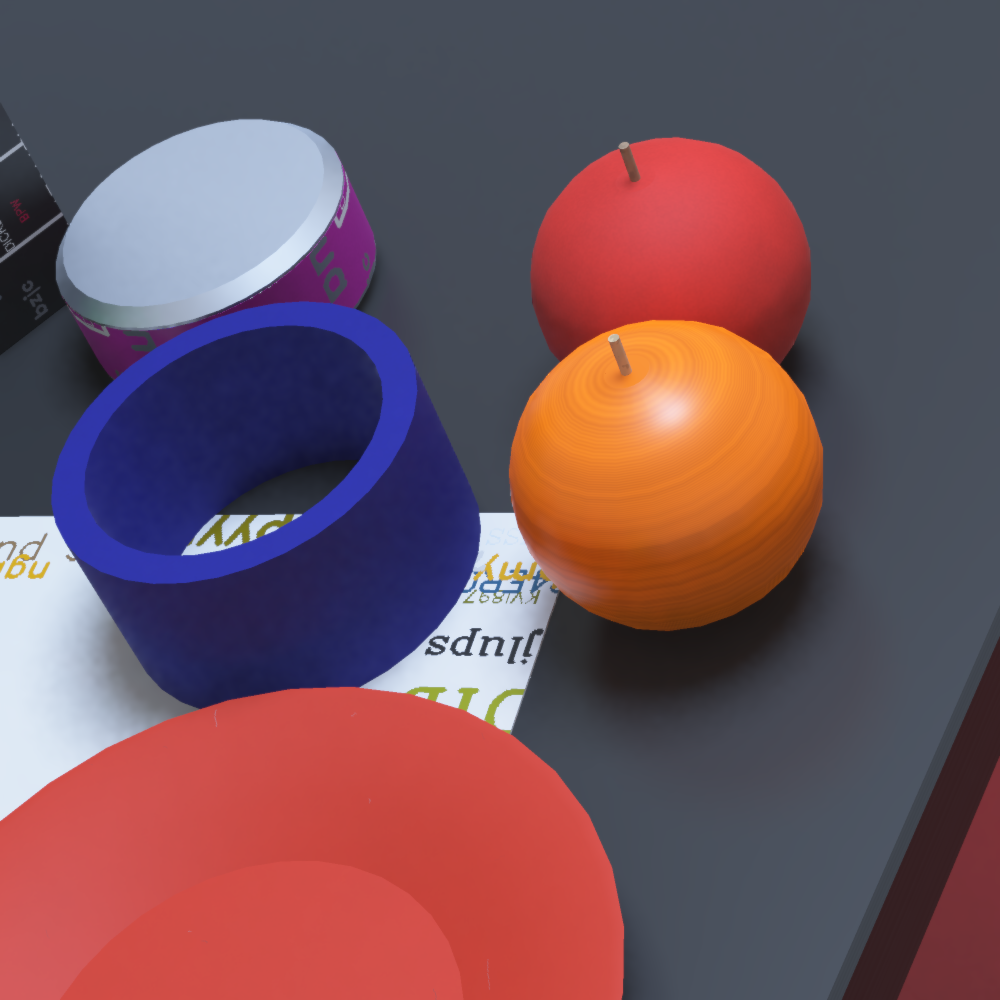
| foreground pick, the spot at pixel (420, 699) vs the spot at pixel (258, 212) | The spot at pixel (420, 699). |
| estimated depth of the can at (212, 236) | 70 cm. |
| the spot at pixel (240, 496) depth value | 68 cm. |
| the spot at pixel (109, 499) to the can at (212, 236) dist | 10 cm. |
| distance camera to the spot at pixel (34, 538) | 69 cm. |
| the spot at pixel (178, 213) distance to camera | 72 cm. |
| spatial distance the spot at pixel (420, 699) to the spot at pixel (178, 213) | 19 cm. |
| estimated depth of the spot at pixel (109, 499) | 64 cm. |
